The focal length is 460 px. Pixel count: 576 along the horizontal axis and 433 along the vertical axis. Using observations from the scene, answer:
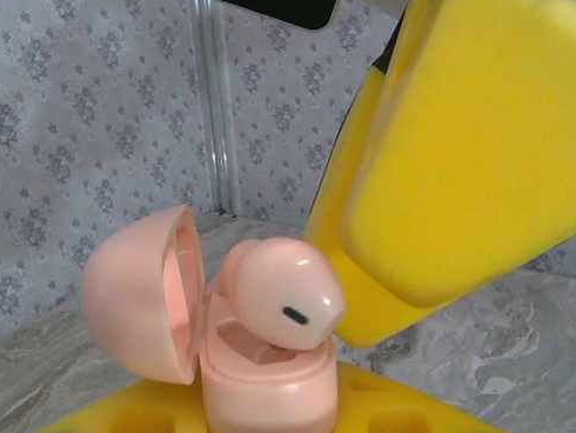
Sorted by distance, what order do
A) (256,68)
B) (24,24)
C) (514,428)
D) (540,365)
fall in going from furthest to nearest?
(256,68) → (24,24) → (540,365) → (514,428)

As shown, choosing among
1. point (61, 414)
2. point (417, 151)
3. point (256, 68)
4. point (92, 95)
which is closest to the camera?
point (417, 151)

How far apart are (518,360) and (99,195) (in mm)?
555

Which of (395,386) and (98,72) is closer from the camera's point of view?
(395,386)

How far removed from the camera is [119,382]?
446 millimetres

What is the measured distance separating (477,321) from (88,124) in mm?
545

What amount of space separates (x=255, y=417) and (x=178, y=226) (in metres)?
0.03

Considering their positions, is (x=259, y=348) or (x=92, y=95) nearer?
(x=259, y=348)

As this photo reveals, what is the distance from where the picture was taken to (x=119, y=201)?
67.7 cm

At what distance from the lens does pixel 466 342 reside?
19.03 inches

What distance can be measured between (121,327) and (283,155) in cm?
75.8

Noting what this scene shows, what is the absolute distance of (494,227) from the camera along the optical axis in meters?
0.05

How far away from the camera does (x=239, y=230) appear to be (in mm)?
758

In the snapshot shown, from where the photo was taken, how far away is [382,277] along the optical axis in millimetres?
58

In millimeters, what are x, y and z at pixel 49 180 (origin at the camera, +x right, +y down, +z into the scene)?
(-304, -46, 571)

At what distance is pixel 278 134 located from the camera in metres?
0.80

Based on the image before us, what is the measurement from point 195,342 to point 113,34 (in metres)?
0.66

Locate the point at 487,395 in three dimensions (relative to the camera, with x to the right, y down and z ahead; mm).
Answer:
(177, 160, 418)

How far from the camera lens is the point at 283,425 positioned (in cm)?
6.2

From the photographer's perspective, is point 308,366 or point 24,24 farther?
point 24,24

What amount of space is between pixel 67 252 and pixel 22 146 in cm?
15.3

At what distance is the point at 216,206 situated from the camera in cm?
88.6

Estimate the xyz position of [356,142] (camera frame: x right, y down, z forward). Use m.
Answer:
(0.014, -0.015, 0.093)
